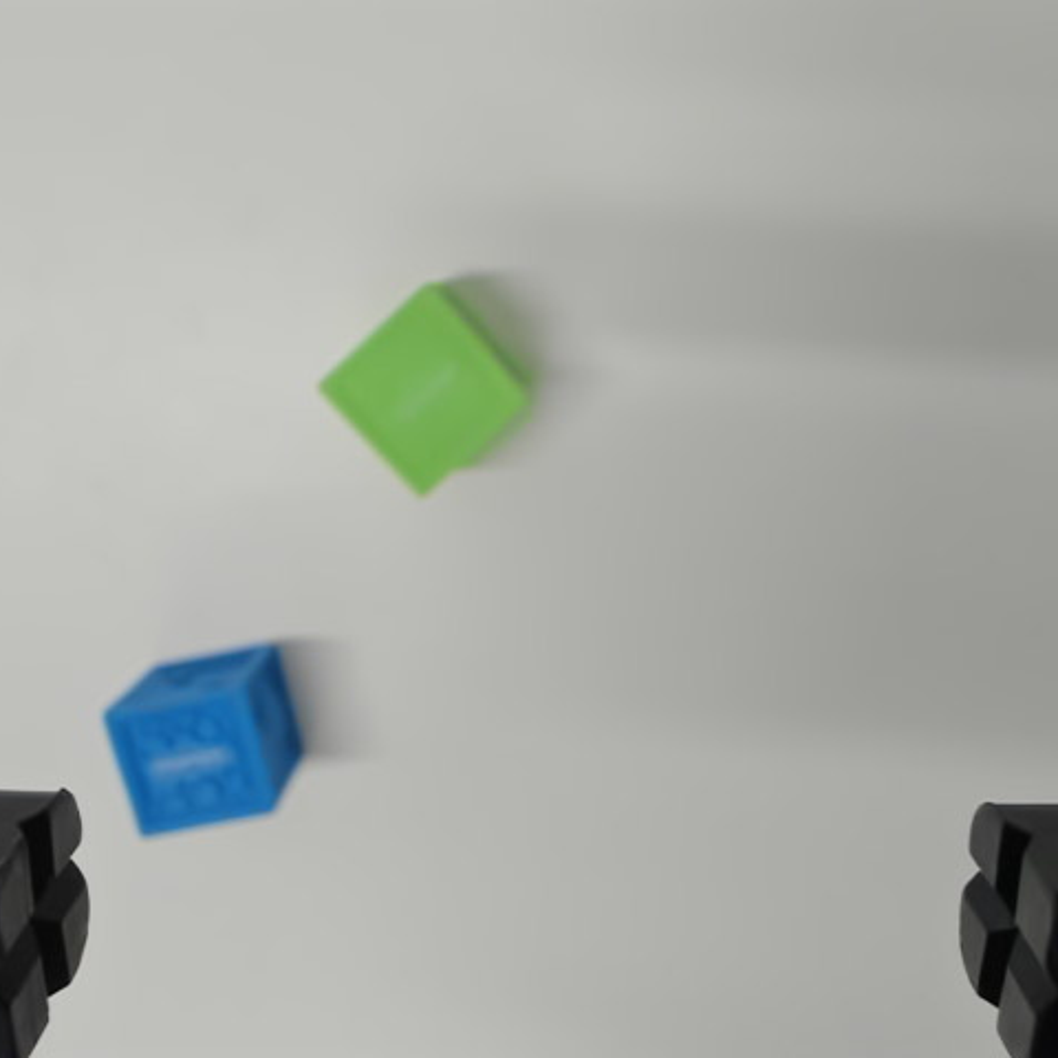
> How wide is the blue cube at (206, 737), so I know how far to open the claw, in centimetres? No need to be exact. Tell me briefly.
The estimated width of the blue cube at (206, 737) is 7 centimetres.
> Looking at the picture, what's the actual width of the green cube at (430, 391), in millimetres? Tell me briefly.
The physical width of the green cube at (430, 391) comes out to 56 millimetres.
